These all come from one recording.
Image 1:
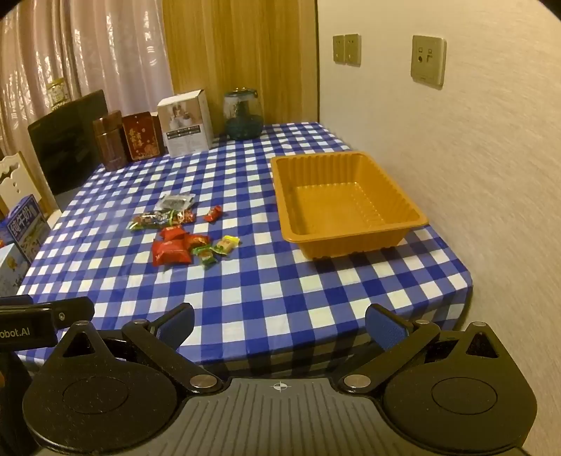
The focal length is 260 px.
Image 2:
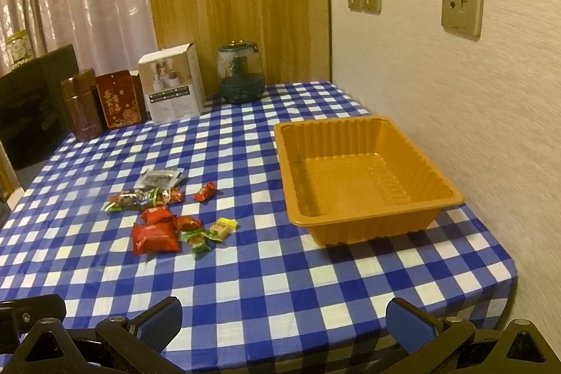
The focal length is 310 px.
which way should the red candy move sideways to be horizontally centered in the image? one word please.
right
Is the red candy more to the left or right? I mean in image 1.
left
